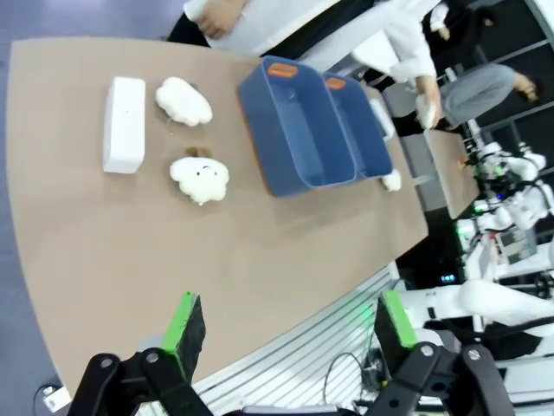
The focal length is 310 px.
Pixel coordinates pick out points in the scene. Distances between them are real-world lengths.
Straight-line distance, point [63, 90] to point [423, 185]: 217 centimetres.
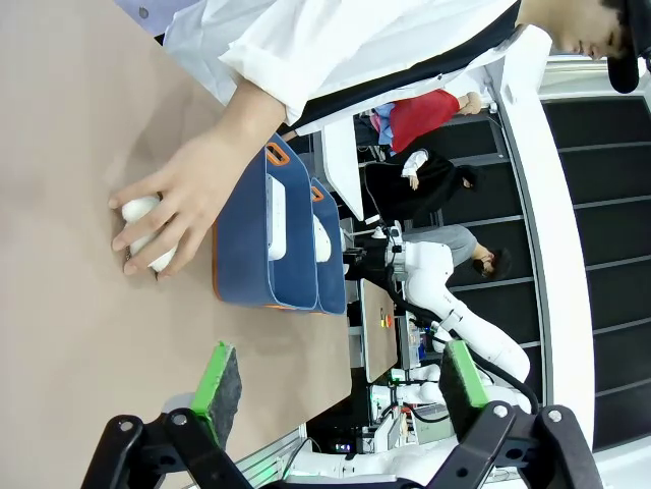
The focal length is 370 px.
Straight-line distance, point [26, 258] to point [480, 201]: 517 centimetres.
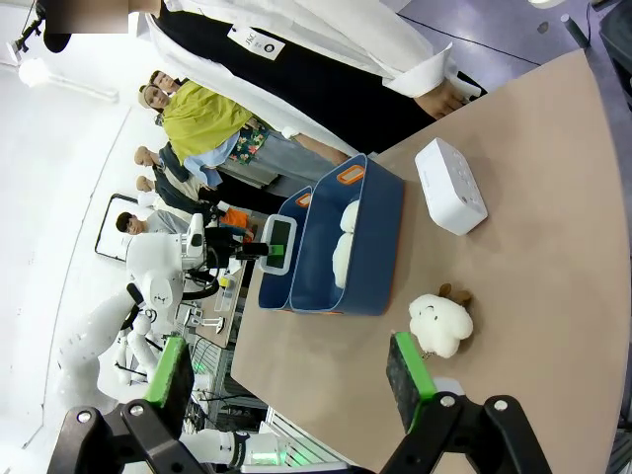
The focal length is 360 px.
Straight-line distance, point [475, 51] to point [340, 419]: 220 centimetres.
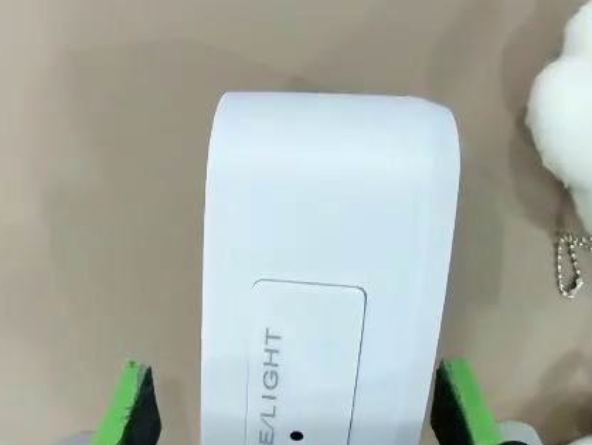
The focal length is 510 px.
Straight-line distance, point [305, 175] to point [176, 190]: 8 centimetres.
